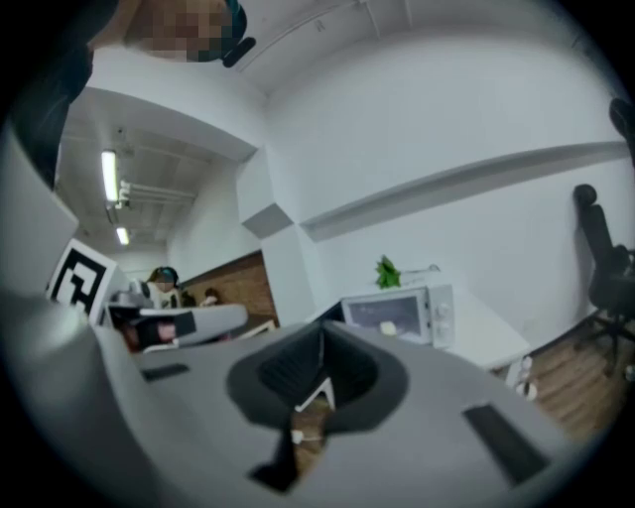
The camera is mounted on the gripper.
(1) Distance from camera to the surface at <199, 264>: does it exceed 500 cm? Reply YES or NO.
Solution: NO
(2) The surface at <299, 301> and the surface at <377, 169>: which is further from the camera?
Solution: the surface at <299, 301>
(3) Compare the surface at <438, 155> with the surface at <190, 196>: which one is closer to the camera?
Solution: the surface at <438, 155>
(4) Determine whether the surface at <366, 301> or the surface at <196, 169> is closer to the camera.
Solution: the surface at <366, 301>
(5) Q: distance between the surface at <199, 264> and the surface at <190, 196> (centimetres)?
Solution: 131.9 cm
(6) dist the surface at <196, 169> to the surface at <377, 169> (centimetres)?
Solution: 308.7 cm
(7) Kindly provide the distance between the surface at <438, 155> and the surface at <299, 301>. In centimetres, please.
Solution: 123.5 cm
